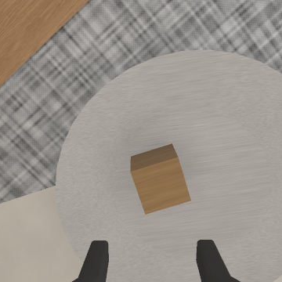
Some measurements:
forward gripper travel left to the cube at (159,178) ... 117 mm.
